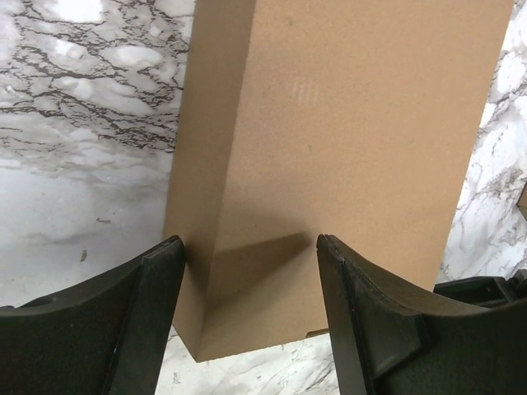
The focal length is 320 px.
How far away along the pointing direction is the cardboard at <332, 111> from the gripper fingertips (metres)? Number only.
0.038
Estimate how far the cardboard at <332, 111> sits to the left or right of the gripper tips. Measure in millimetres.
right: 36
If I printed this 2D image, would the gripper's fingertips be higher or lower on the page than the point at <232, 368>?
higher
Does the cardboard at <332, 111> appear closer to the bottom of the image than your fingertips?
no
